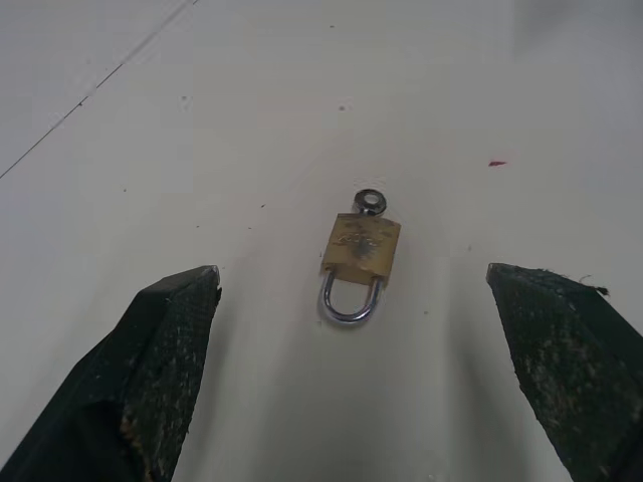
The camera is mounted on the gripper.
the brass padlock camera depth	12.8 centimetres
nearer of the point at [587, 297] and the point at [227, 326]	the point at [587, 297]
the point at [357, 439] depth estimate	10.7 centimetres
